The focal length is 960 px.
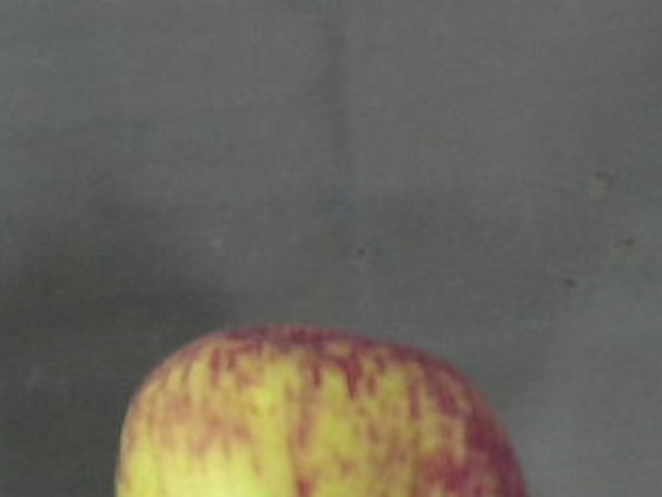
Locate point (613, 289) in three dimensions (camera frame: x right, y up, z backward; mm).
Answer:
(50, -7, -177)

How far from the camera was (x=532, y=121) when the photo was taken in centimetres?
16.9

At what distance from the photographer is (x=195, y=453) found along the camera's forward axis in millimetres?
117

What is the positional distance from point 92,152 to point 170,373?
2.14 inches

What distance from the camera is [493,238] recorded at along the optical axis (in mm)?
173

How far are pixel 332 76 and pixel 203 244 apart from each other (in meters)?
0.04

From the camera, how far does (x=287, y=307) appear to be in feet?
0.57

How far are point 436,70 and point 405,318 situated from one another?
4.4cm

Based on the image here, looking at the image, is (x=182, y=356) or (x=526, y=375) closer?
(x=182, y=356)

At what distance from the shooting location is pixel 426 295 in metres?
0.17

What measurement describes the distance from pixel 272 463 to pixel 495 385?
0.248 feet

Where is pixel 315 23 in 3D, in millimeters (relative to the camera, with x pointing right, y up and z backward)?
(-3, 38, -163)

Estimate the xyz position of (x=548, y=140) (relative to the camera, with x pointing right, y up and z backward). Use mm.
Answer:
(37, 19, -170)

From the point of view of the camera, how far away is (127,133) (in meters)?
0.17

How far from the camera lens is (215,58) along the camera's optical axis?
0.536 feet

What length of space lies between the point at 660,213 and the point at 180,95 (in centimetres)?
8.6

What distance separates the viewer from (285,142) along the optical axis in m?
0.17

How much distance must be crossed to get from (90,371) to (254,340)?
0.06 metres

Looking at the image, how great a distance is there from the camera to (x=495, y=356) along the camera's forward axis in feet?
0.58

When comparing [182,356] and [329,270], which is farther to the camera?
[329,270]
